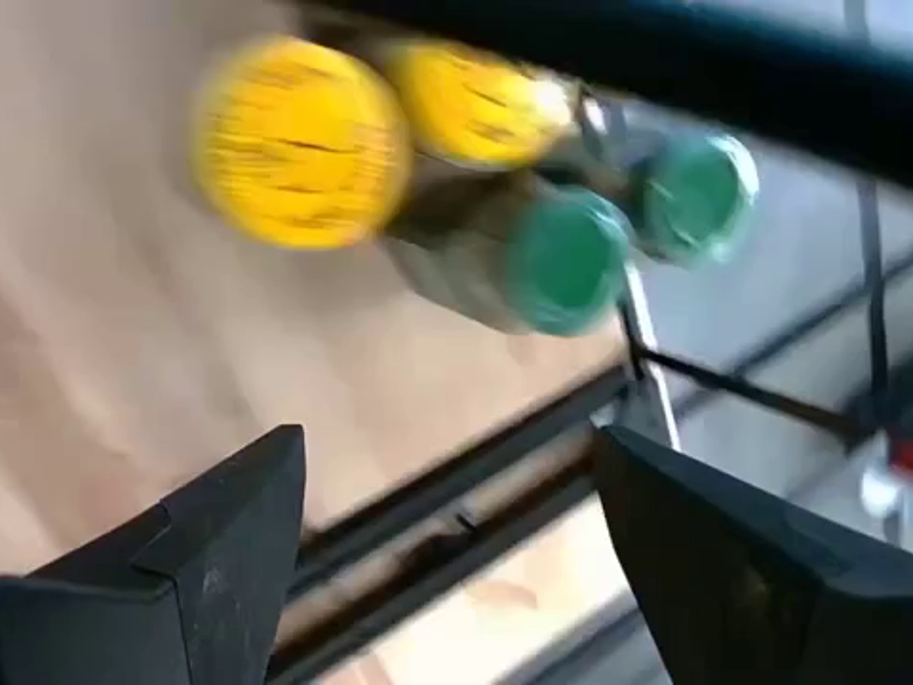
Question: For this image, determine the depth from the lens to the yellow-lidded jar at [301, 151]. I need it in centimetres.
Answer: Looks like 14.6 centimetres.

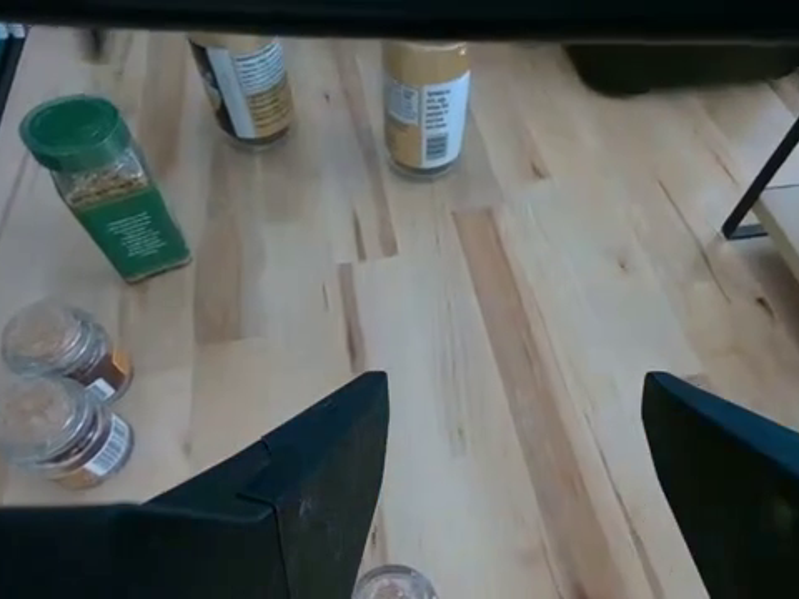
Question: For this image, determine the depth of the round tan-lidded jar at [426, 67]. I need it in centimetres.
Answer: Looks like 32.9 centimetres.

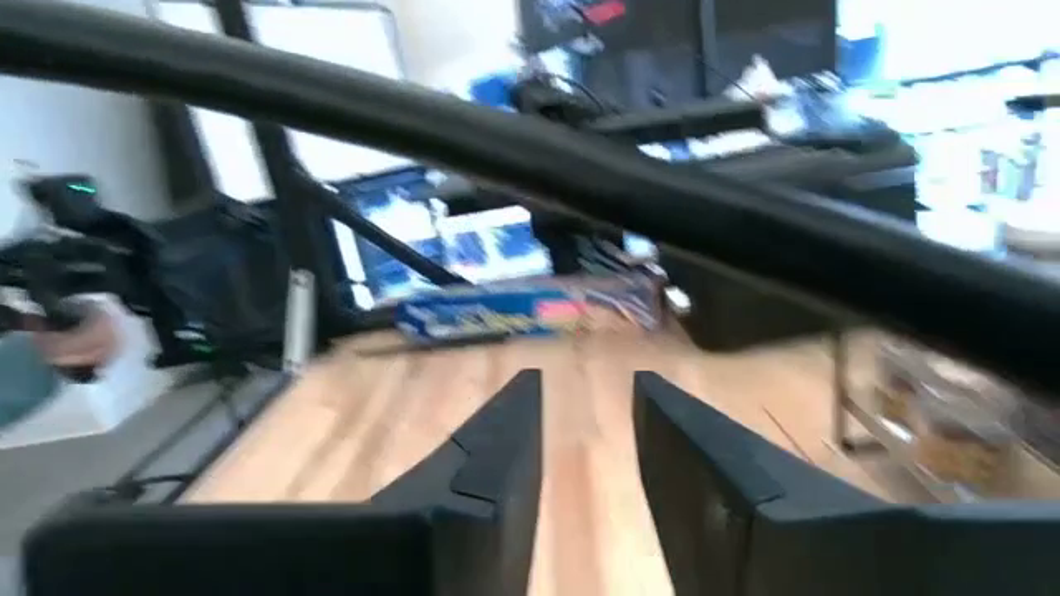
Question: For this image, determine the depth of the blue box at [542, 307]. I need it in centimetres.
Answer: Looks like 64.8 centimetres.

